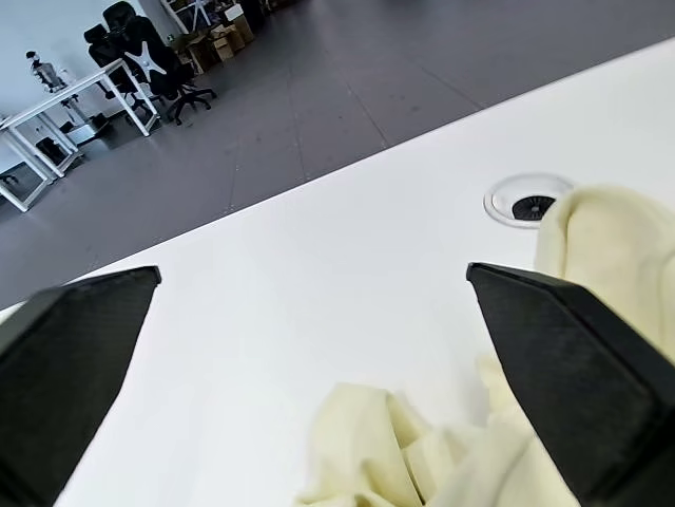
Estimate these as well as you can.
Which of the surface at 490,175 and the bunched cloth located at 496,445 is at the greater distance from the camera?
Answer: The surface at 490,175
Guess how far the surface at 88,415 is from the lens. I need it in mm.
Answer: 69 mm
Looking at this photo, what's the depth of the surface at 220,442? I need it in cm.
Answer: 21.3 cm
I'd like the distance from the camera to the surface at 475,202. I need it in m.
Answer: 0.267 m
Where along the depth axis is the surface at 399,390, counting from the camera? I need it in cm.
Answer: 18.5 cm
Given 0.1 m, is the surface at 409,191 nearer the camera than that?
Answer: Nope
